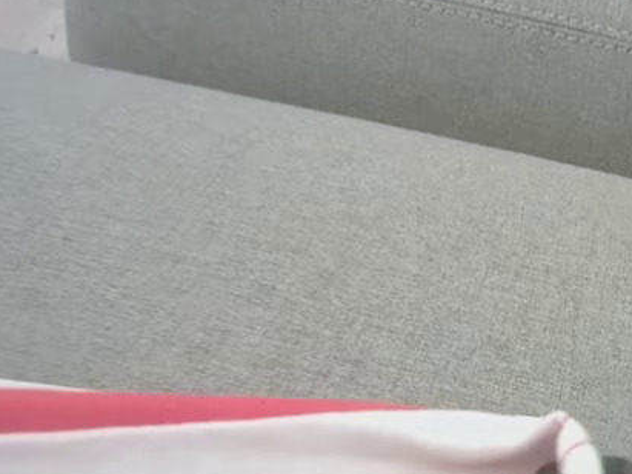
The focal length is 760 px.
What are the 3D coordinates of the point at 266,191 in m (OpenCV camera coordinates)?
(-0.014, -0.014, 0.276)

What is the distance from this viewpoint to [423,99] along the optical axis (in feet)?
1.457

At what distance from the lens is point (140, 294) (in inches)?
9.44

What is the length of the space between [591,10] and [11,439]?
0.339 meters

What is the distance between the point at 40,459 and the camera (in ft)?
0.600

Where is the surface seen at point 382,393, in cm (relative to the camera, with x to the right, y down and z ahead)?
(1.6, 4.0, 20.3)

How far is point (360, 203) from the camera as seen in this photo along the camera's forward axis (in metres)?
0.269

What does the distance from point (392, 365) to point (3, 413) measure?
0.290ft

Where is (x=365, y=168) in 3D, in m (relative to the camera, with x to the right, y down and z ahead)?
(0.018, -0.024, 0.289)

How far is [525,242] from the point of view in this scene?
24.9 centimetres

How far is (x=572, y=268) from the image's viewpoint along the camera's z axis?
0.774 ft

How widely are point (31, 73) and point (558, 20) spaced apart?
23.6 cm

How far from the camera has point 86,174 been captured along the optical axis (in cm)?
28.7

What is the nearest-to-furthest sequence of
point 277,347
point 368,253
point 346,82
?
point 277,347
point 368,253
point 346,82

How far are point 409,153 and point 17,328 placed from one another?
14.0cm

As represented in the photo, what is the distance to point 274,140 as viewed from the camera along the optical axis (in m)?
0.305

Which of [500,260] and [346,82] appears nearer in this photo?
[500,260]

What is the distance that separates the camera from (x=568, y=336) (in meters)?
0.213

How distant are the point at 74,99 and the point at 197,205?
82mm

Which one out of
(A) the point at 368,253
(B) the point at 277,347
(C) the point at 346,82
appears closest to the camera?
(B) the point at 277,347

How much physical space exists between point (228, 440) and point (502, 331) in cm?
8.8

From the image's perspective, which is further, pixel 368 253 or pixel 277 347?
pixel 368 253
